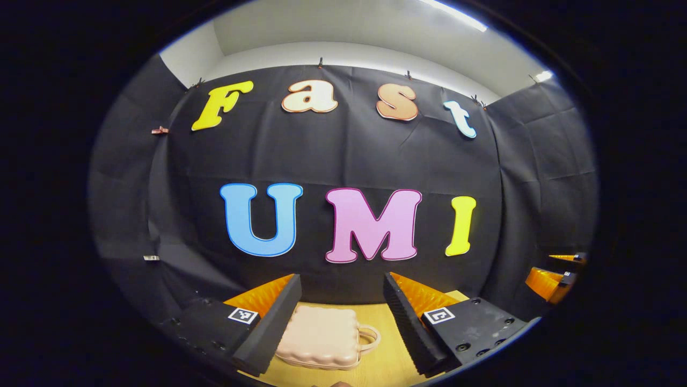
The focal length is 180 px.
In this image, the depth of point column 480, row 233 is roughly 650 mm.
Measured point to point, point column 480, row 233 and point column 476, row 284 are 379 mm apart.
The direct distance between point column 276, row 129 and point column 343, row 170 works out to 333 mm.
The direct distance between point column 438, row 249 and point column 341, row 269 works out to 414 mm.
